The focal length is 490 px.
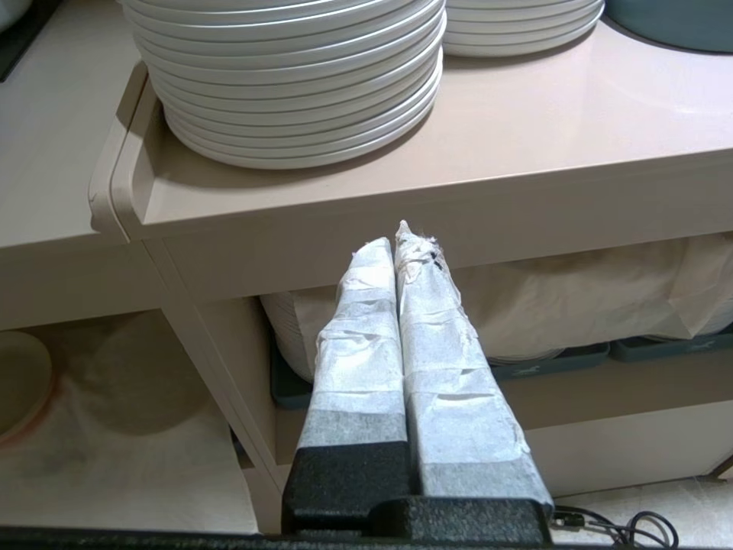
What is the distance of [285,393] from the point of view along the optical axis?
28.41 inches

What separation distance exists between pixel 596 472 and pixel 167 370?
30.41 inches

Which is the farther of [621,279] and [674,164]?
[621,279]

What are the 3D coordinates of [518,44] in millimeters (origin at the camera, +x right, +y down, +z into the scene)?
(134, -203, 434)

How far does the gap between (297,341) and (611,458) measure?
0.60m

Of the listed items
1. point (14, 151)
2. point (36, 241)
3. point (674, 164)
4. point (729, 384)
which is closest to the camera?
point (36, 241)

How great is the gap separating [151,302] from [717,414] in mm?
848

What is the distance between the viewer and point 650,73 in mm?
424

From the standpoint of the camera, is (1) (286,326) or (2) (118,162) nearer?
(2) (118,162)

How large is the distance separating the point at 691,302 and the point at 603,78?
0.38m

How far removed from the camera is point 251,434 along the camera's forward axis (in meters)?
0.61

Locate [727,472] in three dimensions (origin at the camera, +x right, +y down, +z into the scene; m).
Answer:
(0.722, 0.395, 0.985)

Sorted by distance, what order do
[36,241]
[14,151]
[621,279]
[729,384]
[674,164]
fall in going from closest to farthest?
1. [36,241]
2. [674,164]
3. [14,151]
4. [621,279]
5. [729,384]

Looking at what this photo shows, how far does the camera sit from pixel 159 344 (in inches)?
29.69

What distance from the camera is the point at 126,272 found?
37.0 centimetres

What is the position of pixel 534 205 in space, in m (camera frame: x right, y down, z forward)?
(0.126, -0.052, 0.371)

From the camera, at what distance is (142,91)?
1.345 feet

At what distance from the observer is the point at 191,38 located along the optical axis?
0.940 ft

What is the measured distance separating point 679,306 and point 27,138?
2.522 feet

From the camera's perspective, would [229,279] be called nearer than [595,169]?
No

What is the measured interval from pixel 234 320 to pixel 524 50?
40.2 cm

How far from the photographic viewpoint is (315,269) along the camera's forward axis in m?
0.39

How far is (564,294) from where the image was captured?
624 mm
